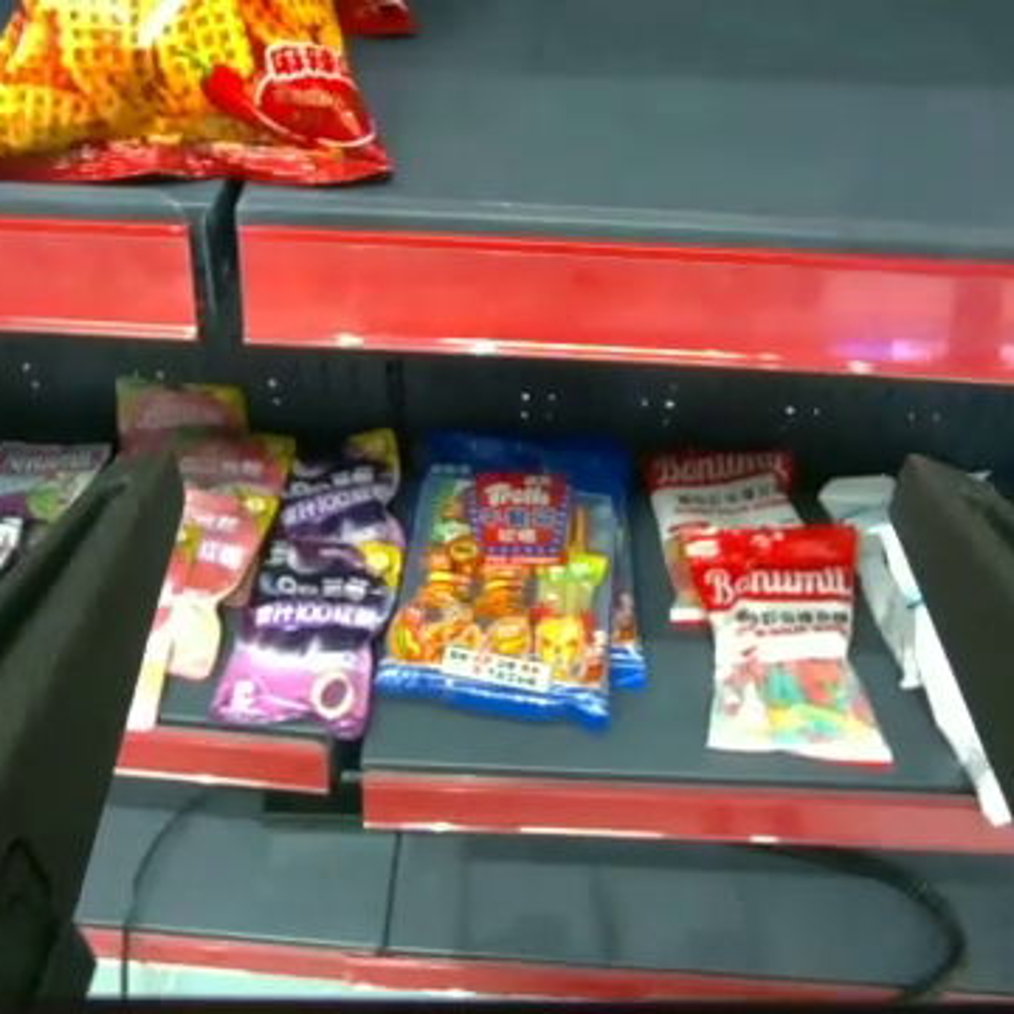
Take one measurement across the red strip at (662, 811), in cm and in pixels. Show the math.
Actual span ≈ 37.5 cm
Opposite edges: (363, 799), (994, 825)
Apparent span = sqrt((994 - 363)^2 + (825 - 799)^2) = 632 px
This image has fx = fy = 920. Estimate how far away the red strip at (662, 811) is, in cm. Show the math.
Depth = focal length * actual span / apparent span = 920 * 37.5 / 632 = 54.6 cm
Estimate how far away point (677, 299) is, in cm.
28.4
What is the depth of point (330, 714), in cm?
55.8
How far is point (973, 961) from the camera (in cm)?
82.2
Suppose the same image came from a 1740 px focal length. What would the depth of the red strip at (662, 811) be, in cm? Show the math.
Depth = focal length * actual span / apparent span = 1740 * 37.5 / 632 = 103.2 cm
